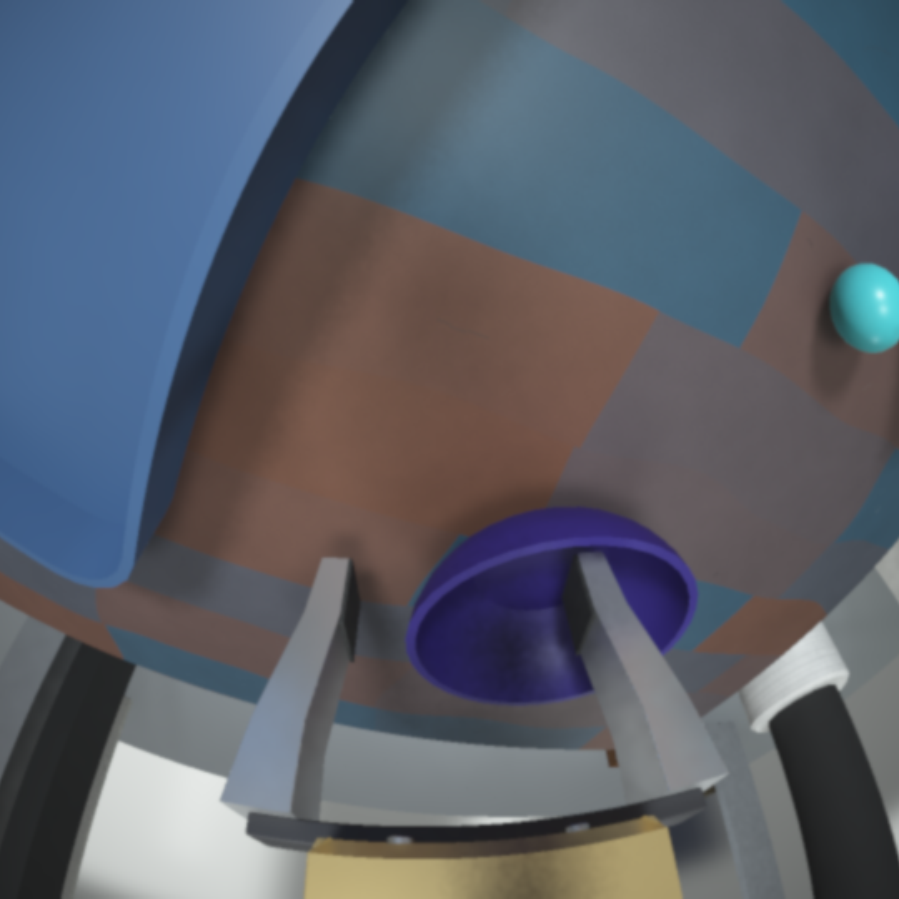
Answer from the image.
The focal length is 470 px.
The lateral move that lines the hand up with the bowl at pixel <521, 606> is 1 in to the right.
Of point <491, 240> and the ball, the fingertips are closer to point <491, 240>.
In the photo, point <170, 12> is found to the left of the gripper.
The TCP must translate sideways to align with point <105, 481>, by 5 in to the left.
